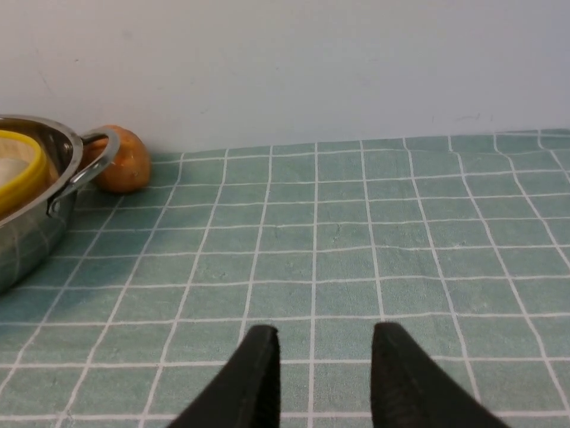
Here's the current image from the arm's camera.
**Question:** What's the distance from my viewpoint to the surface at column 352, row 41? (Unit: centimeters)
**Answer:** Estimated at 53.3 cm.

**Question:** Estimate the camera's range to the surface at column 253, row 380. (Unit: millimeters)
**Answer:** It's about 90 mm away.

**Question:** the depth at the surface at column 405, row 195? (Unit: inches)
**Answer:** About 19.5 in.

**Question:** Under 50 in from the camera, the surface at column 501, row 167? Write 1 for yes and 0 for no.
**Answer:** 1

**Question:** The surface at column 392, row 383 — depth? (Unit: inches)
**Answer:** It's 3.6 in away.

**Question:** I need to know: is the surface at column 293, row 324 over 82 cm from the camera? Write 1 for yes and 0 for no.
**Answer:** 0

